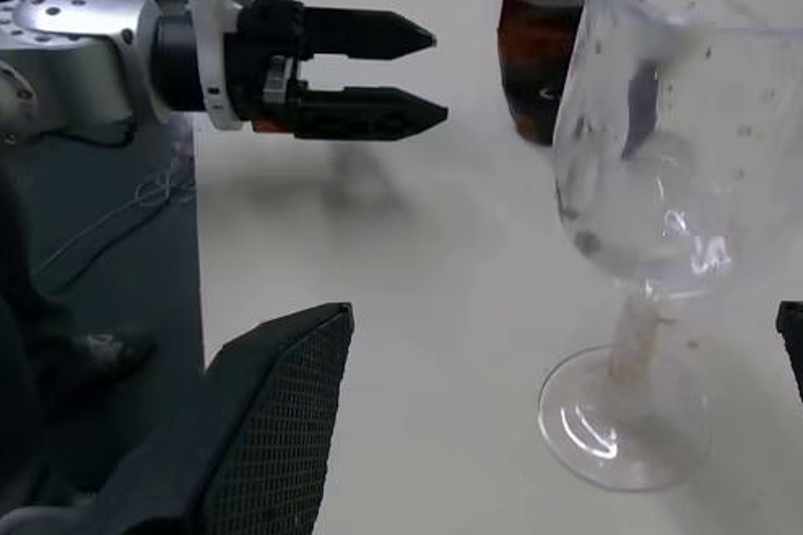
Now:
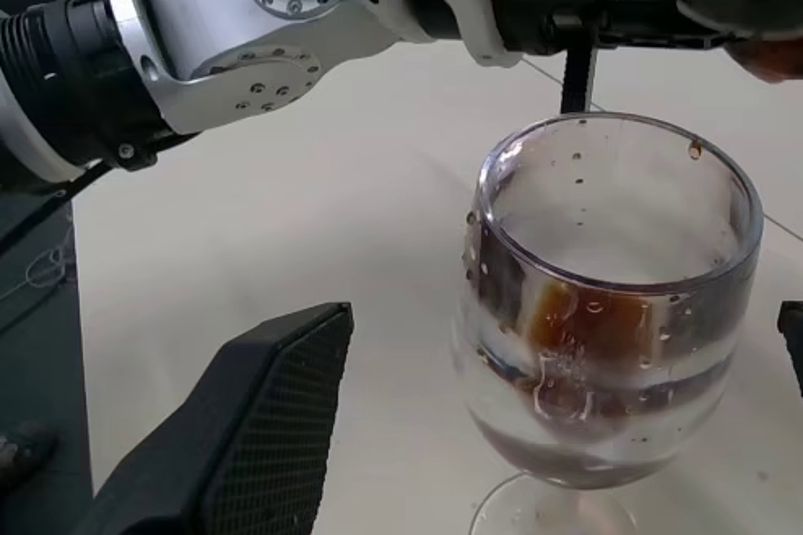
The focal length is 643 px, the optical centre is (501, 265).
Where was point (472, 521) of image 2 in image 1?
[545, 380]
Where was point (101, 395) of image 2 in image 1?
[210, 249]
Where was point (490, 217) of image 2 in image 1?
moved
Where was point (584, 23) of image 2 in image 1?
moved
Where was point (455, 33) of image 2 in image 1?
moved
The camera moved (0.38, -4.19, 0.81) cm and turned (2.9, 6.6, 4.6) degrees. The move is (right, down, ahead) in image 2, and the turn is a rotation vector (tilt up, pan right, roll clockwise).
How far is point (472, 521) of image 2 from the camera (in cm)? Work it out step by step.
Match in image 1: (545, 380)
Lens distortion: small
Without the rotation = (545, 380) rotated by (-2.9, -6.6, -4.6) degrees = (481, 413)
Parallax in y = 413 − 521 = -108 px
Pixels from centre = 413 − 265 = 148 px
Depth = (focal length × move down − pixels from centre × move ahead) ÷ parallax = (643 × (-4.19) − 148 × 0.81) ÷ (-108) = (-2694.17 − 119.88) ÷ (-108) = -2814.05 ÷ (-108) = 26.1 cm
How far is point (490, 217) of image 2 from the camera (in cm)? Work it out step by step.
Match in image 1: it moved, so can't triangulate
Depth ≈ 13.6 cm
